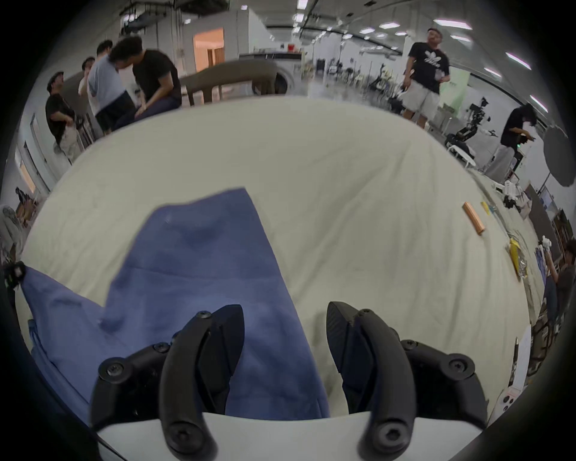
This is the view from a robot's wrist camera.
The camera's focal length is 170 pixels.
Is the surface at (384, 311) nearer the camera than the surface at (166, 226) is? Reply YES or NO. YES.
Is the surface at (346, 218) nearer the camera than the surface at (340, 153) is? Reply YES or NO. YES.
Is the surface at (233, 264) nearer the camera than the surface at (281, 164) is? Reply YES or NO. YES.
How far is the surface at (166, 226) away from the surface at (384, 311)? 240 millimetres.
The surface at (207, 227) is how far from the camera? 199 millimetres.
